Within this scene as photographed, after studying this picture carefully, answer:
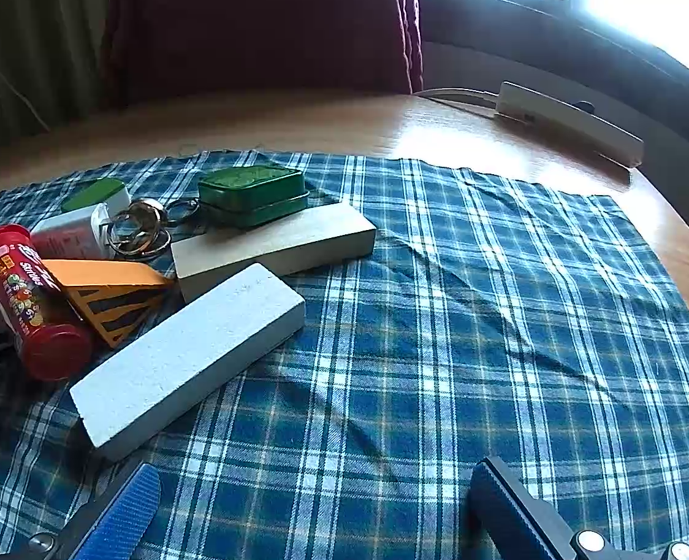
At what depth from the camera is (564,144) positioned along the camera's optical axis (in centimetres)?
41.2

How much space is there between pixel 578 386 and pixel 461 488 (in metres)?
0.083

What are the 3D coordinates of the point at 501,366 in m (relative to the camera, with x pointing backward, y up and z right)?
(-0.156, -0.036, 0.070)

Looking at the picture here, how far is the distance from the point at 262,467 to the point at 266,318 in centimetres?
5.7

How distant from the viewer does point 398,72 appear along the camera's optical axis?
494 mm

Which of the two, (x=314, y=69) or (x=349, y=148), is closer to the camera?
(x=349, y=148)

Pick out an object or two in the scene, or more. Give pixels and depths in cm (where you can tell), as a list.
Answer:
- red candy tube (30,305): 12.0 cm
- orange striped wedge (110,299): 14.3 cm
- white charger (73,237)
- round wooden table (499,130): 39.8 cm
- white power strip (569,121): 41.1 cm
- long white block (192,357): 12.9 cm

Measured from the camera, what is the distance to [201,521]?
0.100 metres

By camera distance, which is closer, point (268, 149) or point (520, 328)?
point (520, 328)

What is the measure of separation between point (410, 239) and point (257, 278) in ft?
0.323

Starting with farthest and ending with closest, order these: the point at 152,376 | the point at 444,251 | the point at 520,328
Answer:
the point at 444,251, the point at 520,328, the point at 152,376

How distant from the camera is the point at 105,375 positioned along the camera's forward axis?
119 millimetres

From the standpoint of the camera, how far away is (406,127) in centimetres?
36.4

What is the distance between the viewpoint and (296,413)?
133 millimetres

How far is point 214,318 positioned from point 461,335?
10.8 centimetres

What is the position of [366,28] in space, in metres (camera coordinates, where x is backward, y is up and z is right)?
(-0.459, 0.365, 0.041)

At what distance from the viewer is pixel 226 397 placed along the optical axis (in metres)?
0.136

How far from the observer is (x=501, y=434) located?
0.132 metres
